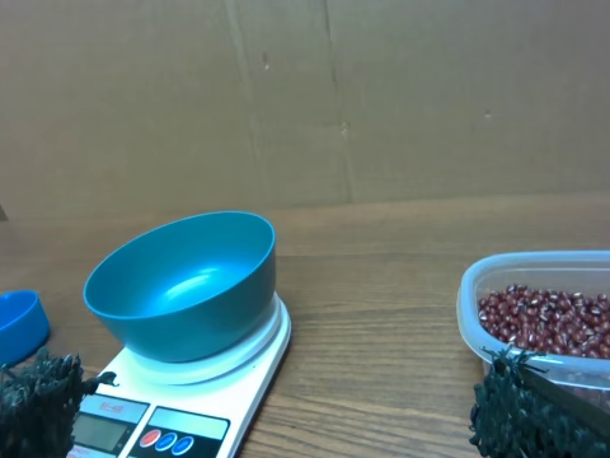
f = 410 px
- more distant: the point at (433,356) or the point at (332,56): point at (332,56)
- camera-to-point at (590,311) distance (mm): 289
- sensor-to-point at (547,229) distance (mm): 479
- sensor-to-point at (528,173) distance (mm): 560
- closest between the point at (207,421) and the point at (79,96): point at (207,421)
